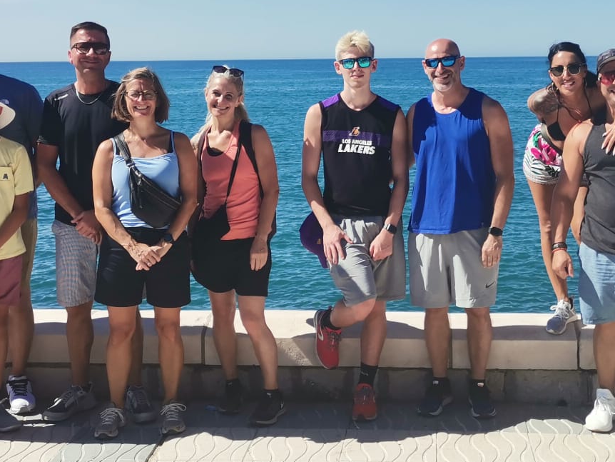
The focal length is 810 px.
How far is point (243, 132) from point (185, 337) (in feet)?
4.42

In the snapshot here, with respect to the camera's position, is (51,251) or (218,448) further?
(51,251)

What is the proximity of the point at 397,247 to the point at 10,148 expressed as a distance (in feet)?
7.65

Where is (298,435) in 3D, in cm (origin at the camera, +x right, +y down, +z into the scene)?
(-4, 113, 475)

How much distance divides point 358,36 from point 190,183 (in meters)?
1.30

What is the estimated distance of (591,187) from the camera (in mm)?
4563

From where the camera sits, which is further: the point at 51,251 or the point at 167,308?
the point at 51,251

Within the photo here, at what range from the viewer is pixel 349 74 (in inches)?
183

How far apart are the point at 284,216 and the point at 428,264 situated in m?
19.1

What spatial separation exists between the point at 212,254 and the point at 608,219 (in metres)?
2.26

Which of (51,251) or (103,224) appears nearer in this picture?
(103,224)

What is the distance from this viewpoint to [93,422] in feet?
16.3

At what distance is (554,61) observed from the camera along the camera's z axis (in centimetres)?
492

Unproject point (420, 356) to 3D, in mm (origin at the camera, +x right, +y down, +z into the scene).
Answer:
(699, 754, 5059)

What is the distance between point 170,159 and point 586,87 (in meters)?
2.62

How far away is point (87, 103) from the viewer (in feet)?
16.2

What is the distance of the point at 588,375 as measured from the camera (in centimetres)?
500

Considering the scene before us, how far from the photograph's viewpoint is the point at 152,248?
181 inches

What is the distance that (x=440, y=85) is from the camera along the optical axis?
468 cm

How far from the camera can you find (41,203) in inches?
893

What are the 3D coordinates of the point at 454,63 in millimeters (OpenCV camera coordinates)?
(865, -989, 4636)
